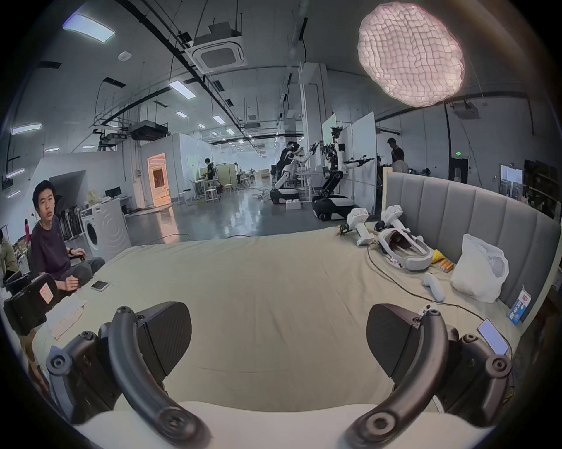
the surface at (152, 139) camera depth: 4.99 m
3D dist the surface at (231, 181) to the surface at (181, 136): 2.96 m
the surface at (222, 171) z distance from camera: 6.20 m
closest between the surface at (255, 125) and the surface at (274, 365): the surface at (274, 365)
the surface at (231, 181) z distance from camera: 6.31 m
